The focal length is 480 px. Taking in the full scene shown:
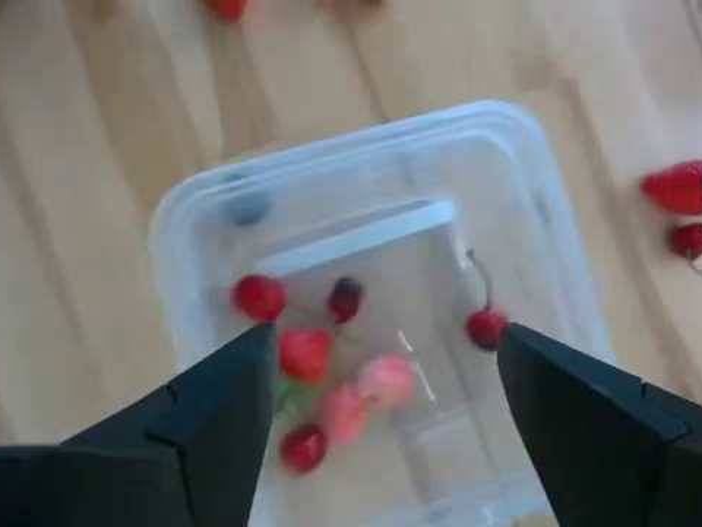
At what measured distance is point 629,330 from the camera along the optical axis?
0.27m

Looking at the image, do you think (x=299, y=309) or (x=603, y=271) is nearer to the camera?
(x=299, y=309)

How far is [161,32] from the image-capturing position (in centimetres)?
25.5

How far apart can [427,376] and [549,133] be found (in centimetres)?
15.7

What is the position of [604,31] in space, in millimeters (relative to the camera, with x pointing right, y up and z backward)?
(153, 140, -283)

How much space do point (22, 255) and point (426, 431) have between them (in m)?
0.23

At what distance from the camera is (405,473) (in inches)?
10.06

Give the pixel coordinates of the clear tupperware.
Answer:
(196, 220)

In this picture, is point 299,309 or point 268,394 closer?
point 268,394

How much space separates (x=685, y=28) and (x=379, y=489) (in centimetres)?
32.9

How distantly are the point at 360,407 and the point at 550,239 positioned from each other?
0.14 m

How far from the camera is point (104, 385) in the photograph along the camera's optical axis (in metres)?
0.24

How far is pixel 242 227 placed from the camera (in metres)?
0.25

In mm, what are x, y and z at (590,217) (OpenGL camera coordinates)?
(140, 27, -276)

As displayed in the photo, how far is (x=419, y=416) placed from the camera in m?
0.26

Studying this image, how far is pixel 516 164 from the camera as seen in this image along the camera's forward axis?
0.27 meters

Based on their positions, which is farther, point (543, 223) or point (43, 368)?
point (543, 223)

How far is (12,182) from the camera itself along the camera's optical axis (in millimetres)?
243
